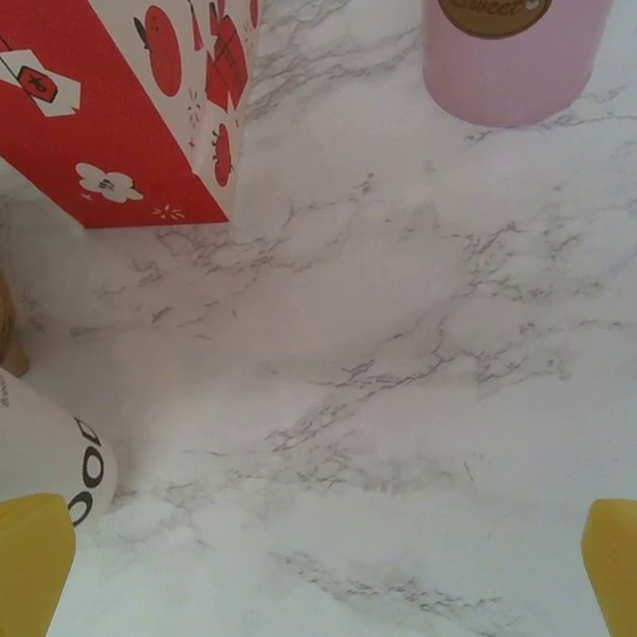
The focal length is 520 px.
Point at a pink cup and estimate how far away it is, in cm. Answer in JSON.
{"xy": [508, 63], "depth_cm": 27.7}
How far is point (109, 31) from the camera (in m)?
0.208
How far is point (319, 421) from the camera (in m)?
0.281
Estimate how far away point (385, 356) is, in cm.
28.6
